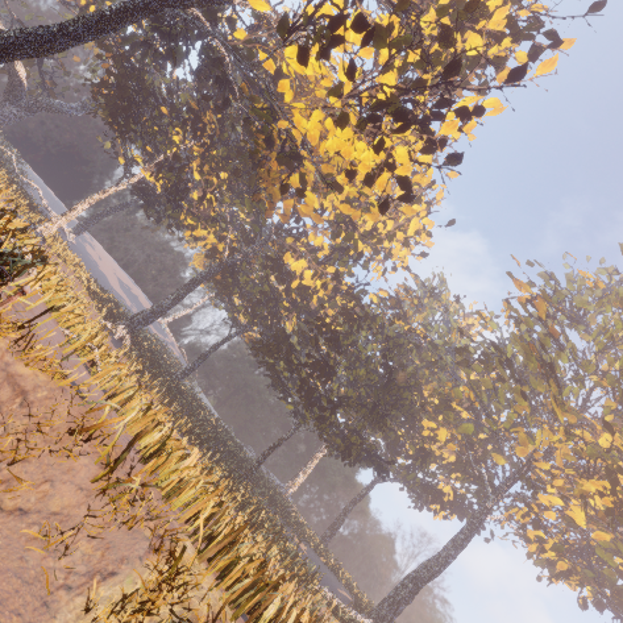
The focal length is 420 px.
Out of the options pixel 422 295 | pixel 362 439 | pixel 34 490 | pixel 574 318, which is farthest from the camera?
pixel 422 295

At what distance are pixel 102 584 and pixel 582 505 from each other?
31.7 meters

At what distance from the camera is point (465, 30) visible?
24055mm

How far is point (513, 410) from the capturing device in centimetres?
3044

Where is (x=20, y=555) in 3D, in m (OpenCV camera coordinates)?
(-4.06, 3.39, 6.00)

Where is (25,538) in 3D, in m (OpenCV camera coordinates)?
(-4.17, 3.31, 6.28)

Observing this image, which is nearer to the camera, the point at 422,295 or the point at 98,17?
the point at 98,17

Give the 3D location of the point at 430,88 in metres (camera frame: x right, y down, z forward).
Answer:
(5.04, -9.45, 17.63)

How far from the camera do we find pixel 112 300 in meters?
46.2

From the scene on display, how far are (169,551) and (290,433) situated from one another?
2669cm

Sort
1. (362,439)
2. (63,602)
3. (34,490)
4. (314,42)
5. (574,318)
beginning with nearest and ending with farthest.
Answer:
(63,602) → (34,490) → (314,42) → (362,439) → (574,318)

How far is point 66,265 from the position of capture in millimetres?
39948

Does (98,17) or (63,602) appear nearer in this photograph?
(63,602)

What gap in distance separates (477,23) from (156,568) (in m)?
28.9

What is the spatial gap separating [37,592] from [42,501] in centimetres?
133

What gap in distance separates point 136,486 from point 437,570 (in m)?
30.6

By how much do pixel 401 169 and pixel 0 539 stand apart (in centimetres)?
1614

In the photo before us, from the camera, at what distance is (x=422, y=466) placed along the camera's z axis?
43.1 metres

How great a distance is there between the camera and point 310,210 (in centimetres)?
2343

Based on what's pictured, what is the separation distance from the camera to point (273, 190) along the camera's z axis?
88.2 ft

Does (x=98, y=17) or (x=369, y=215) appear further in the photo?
(x=369, y=215)

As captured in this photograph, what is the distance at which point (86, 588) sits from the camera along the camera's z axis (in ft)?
20.9

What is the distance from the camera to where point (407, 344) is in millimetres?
36549
